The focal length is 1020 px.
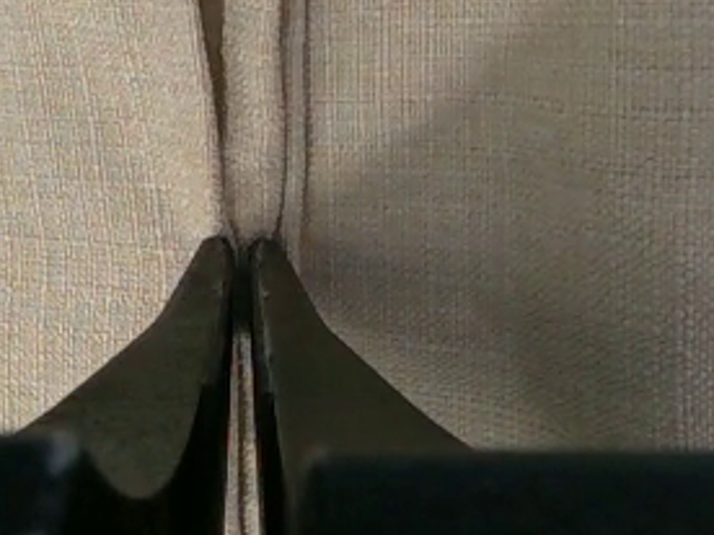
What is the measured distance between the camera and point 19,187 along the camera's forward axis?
0.153 m

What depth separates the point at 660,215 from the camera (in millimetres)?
125

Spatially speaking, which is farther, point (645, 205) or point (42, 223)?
point (42, 223)

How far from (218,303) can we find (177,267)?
0.113ft

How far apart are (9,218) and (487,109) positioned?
3.00 inches

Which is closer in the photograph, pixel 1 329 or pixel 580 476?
pixel 580 476

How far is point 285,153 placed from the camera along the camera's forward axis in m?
0.140

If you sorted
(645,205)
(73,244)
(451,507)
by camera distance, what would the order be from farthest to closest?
(73,244), (645,205), (451,507)

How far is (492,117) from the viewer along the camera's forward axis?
0.132m

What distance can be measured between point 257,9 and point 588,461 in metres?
0.108

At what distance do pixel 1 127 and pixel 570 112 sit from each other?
0.085m

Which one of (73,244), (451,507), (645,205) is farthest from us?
(73,244)

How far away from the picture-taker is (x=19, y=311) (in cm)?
15.9

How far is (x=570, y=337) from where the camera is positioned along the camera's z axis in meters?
0.135

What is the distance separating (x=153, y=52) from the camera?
0.458 feet

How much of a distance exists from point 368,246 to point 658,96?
0.044 m

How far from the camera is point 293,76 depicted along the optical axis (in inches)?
5.39

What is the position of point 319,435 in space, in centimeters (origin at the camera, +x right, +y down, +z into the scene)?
(-0.3, 1.3, 8.2)

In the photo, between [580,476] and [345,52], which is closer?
[580,476]

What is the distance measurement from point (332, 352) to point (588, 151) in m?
0.045

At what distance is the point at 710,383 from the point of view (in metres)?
0.127

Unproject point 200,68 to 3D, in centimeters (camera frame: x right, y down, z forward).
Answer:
(-2.2, -2.7, 13.6)

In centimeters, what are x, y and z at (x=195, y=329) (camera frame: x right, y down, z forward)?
(-1.7, 0.6, 10.7)
